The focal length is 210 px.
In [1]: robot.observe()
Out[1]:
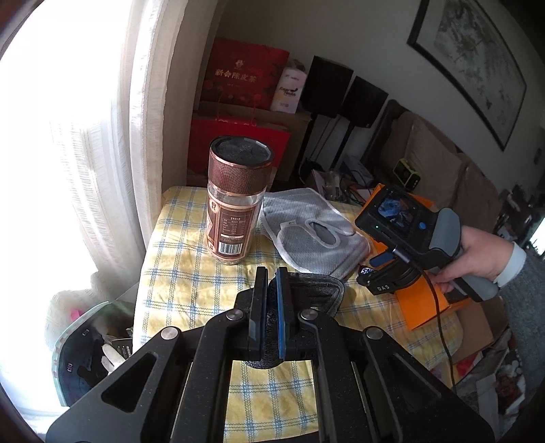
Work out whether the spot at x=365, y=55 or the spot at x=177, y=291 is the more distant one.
spot at x=365, y=55
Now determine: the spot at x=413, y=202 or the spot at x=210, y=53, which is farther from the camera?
spot at x=210, y=53
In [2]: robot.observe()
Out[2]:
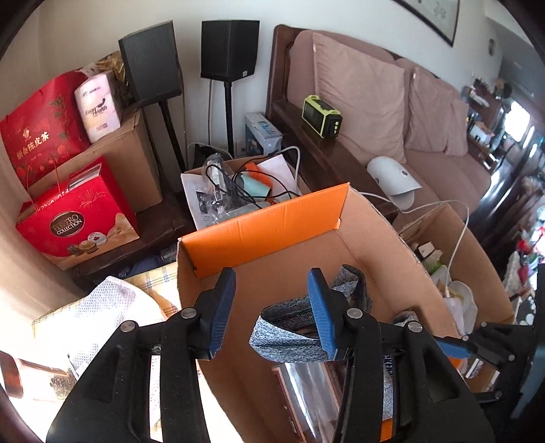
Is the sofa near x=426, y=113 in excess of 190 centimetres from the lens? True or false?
false
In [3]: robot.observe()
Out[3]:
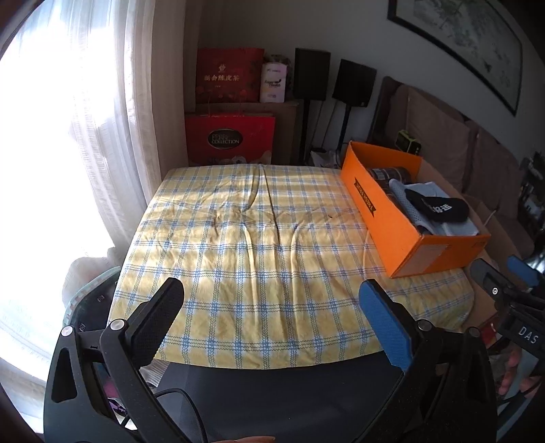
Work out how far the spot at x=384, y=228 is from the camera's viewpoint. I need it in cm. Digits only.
29.0
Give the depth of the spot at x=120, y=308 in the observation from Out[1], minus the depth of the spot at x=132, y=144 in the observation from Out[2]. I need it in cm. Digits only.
-6.3
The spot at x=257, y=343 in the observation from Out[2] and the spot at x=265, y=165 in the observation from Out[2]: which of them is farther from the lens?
spot at x=265, y=165 in the observation from Out[2]
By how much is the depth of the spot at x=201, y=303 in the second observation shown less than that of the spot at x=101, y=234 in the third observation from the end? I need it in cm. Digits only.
20.0
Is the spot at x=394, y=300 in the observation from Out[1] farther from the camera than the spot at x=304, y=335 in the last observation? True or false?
true
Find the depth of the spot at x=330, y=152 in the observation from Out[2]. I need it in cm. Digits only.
53.1
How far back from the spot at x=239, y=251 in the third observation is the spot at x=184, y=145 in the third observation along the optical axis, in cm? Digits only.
25.1
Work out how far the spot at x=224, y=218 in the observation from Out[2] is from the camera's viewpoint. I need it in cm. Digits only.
51.1
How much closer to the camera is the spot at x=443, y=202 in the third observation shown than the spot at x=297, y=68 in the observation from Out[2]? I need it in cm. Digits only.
32.9
